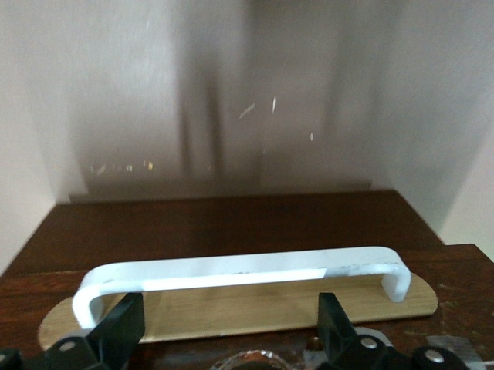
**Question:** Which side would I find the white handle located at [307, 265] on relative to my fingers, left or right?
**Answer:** Relative to the end effector, the white handle located at [307, 265] falls on the right.

